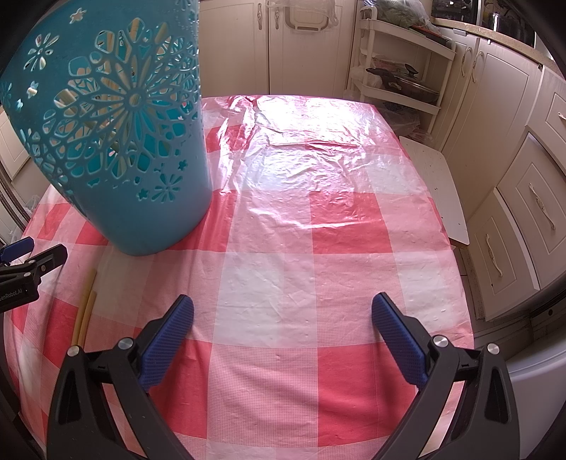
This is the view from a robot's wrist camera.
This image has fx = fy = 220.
### Which is at a greater distance from the camera, the point at (123,256) or the point at (423,317)? Format: JSON
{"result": "point at (123,256)"}

### How much more distant than the point at (178,137) is the point at (182,257) (cm)? Format: JSON
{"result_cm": 3.8}

### depth of the point at (261,183)
Answer in cm. Format: JSON
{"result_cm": 17.0}

